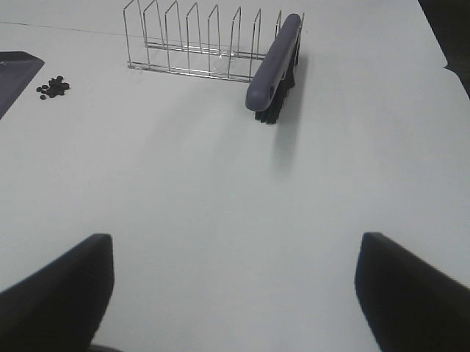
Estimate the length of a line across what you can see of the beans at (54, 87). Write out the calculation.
True span ≈ 4.8 cm
Edge pixels: (40, 97), (64, 82)
Span in the image = sqrt((64 - 40)^2 + (97 - 82)^2) = 28 px
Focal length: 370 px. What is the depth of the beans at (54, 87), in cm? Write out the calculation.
Distance from the camera = focal length * true span / span in the image = 370 * 4.8 / 28 = 63.4 cm
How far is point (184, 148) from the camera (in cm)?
51.2
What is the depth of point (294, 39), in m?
0.54
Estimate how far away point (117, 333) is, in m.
0.34
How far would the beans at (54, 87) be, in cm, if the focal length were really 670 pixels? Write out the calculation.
Distance from the camera = focal length * true span / span in the image = 670 * 4.8 / 28 = 114.9 cm
